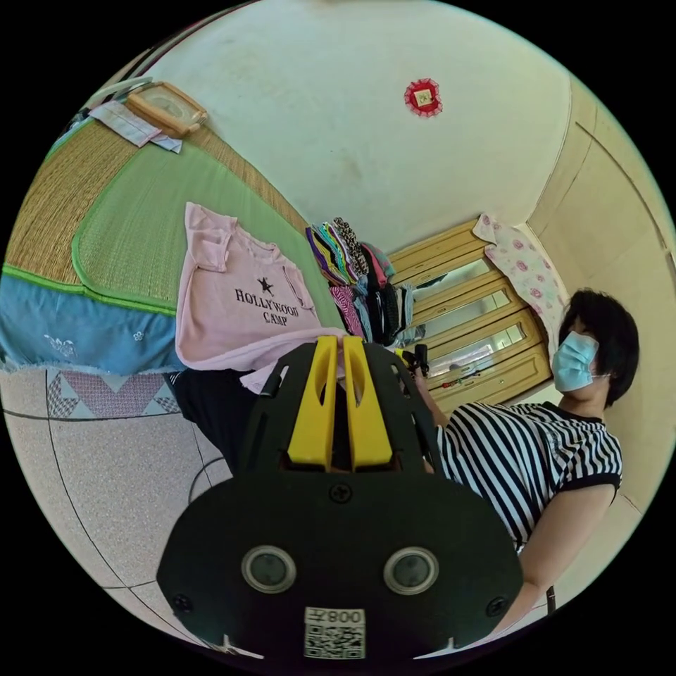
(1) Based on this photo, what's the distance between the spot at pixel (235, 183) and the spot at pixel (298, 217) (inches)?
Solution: 37.8
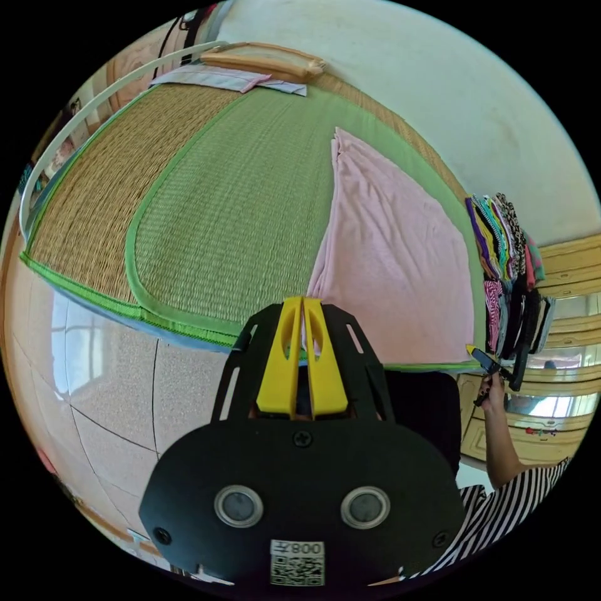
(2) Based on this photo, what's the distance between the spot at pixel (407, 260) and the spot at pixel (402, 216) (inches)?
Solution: 6.2
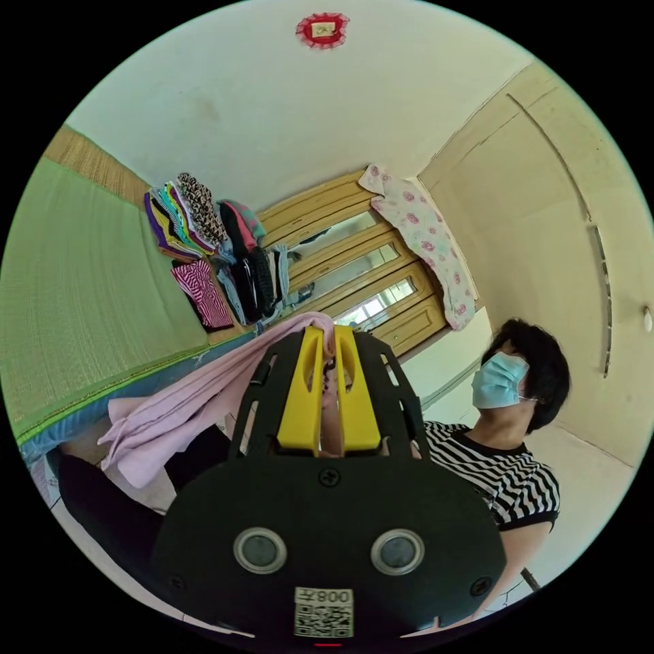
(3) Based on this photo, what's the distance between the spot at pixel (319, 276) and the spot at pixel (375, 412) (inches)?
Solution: 90.2
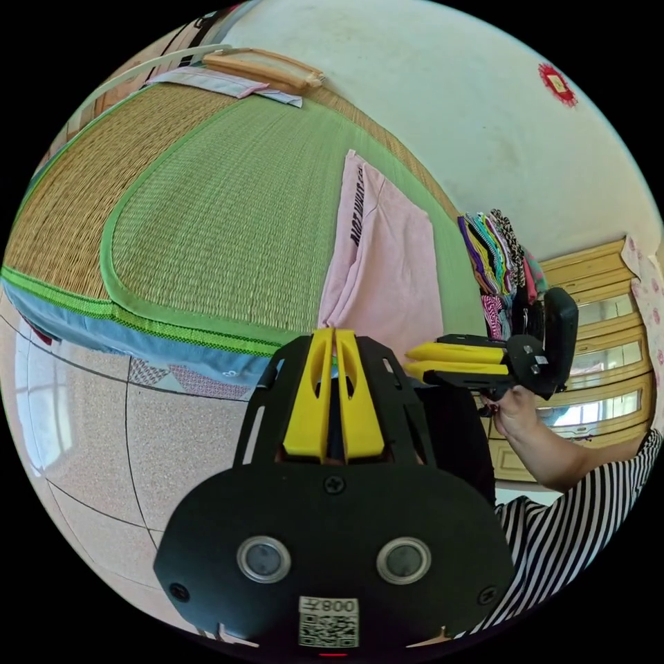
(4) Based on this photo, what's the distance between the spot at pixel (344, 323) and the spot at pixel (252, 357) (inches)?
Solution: 6.5
